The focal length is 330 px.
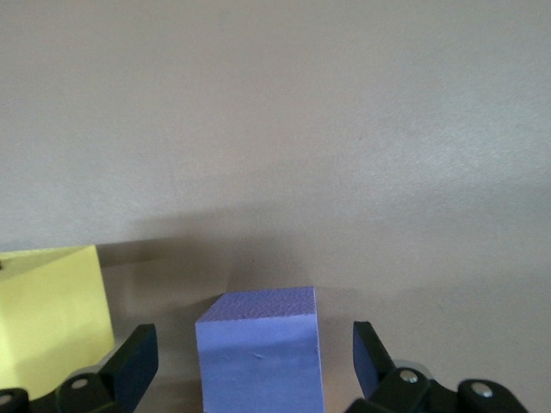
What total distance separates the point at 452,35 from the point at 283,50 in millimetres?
107

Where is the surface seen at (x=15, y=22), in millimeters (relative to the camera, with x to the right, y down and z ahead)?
(-184, -130, 234)

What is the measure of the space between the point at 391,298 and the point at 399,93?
131 mm

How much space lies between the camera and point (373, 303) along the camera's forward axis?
21.3 cm

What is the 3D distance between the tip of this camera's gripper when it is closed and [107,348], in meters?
0.080

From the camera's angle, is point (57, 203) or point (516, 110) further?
point (57, 203)

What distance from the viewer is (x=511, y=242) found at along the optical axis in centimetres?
20.6

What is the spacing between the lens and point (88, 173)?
230 mm

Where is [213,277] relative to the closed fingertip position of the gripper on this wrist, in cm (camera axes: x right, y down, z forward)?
(-3.2, -1.3, 5.9)

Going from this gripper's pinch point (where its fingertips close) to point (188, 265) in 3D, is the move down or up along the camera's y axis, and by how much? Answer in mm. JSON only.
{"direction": "up", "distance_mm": 21}

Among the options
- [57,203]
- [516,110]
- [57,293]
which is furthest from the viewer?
[57,203]

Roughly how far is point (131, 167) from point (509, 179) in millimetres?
246

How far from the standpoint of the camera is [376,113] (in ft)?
0.697

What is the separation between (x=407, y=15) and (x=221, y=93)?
5.08 inches

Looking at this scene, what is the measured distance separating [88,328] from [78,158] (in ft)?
0.409

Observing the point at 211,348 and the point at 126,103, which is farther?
the point at 126,103

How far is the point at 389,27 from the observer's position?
0.211 m

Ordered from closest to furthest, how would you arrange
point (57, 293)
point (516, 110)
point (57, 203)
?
point (57, 293), point (516, 110), point (57, 203)

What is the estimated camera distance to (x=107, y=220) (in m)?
0.229

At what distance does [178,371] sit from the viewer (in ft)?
0.738

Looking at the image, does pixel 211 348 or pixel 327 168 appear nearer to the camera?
pixel 211 348

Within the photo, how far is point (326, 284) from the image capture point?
216 mm

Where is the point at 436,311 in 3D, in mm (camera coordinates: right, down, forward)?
(101, 66, 210)

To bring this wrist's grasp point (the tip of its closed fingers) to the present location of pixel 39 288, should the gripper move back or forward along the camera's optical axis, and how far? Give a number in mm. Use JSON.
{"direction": "back", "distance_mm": 23}

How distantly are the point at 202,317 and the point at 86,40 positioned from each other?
0.207 m

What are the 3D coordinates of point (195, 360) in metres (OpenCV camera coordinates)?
(-0.055, 0.104, 0.224)

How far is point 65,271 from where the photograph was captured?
0.509 feet
